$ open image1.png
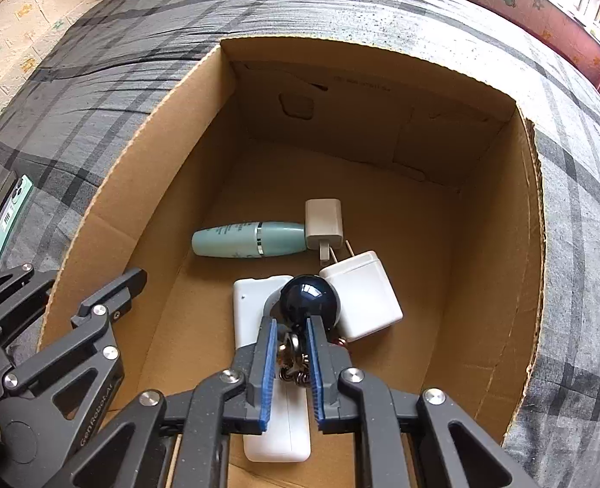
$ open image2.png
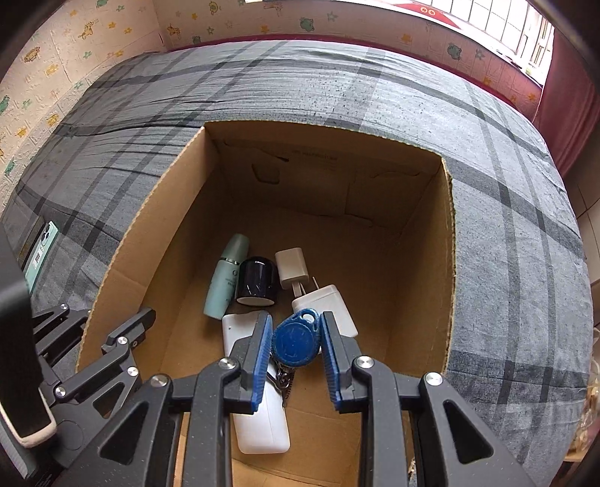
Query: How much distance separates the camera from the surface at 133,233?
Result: 0.138 m or so.
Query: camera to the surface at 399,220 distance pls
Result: Maybe 0.226 m.
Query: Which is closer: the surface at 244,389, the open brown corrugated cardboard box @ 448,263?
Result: The surface at 244,389 sits closer.
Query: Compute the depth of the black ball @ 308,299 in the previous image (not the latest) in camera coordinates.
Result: Estimated at 0.137 m.
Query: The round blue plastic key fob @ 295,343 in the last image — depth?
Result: Its depth is about 0.110 m.
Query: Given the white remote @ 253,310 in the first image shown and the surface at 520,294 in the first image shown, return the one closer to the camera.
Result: Closer: the surface at 520,294 in the first image shown
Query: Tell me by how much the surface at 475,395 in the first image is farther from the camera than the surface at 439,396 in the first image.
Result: Something like 0.033 m.
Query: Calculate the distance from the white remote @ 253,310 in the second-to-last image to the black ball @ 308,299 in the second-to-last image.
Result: The distance is about 0.056 m.
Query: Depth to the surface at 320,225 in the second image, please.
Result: About 0.251 m.
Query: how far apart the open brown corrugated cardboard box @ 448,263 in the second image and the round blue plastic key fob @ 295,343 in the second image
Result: Approximately 0.100 m.
